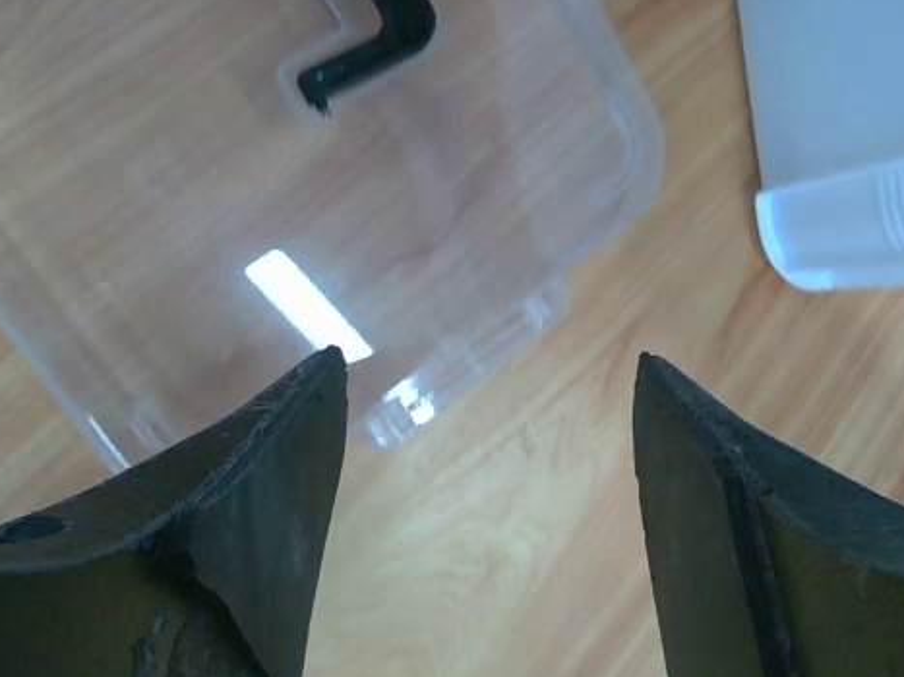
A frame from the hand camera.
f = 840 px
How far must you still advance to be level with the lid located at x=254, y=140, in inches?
Estimated 3.3 in.

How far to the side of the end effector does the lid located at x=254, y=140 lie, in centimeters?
Close to 6.1 cm left.

